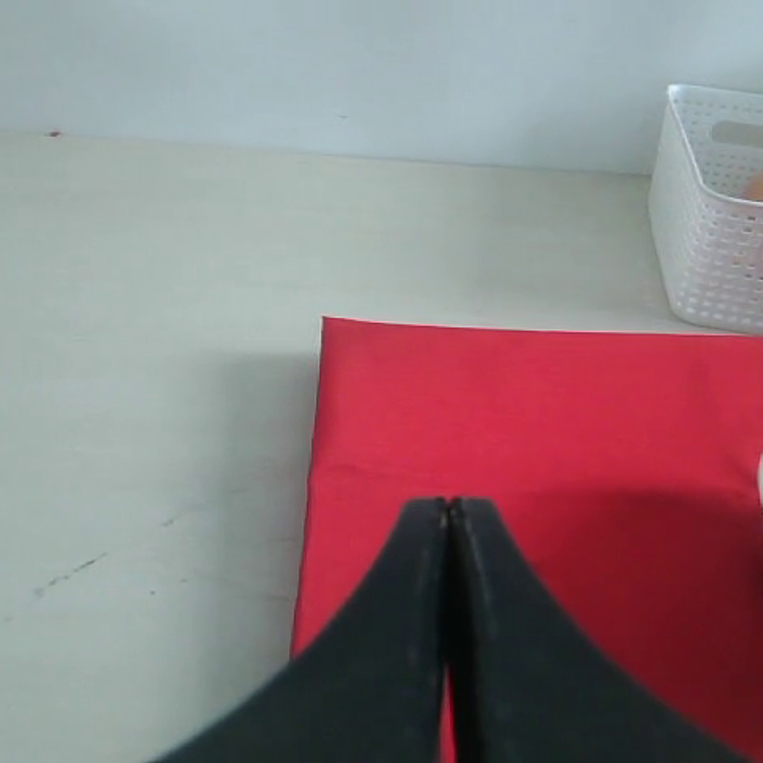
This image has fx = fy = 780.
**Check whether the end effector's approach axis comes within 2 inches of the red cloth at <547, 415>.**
No

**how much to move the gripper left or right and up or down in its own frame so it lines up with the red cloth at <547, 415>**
Right 5 centimetres / down 9 centimetres

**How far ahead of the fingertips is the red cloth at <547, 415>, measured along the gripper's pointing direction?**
Approximately 24 centimetres

